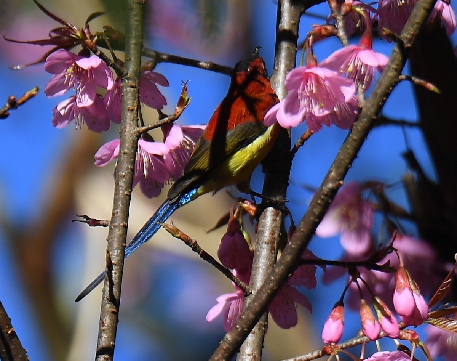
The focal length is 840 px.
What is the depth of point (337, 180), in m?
0.25
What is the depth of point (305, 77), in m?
0.29
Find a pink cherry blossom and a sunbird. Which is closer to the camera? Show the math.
Pink cherry blossom: pixel (315, 100), depth: about 29.1 cm
Sunbird: pixel (220, 147), depth: about 38.7 cm
Compare the depths: 29.1 < 38.7
Closer: pink cherry blossom
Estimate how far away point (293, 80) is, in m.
0.29
